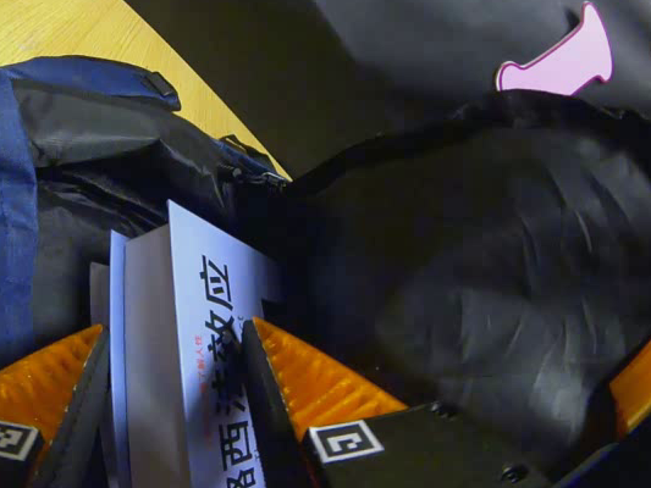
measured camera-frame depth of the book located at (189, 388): 11.5cm
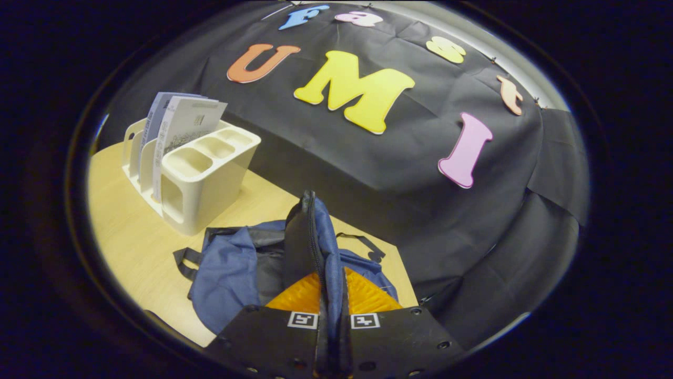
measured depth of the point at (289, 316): 6.4cm
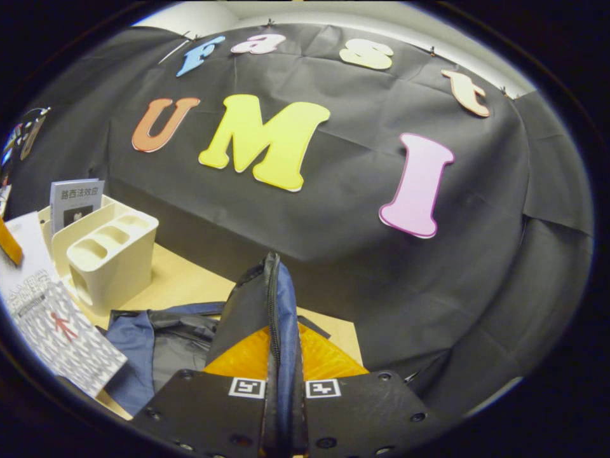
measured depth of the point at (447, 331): 45.7cm
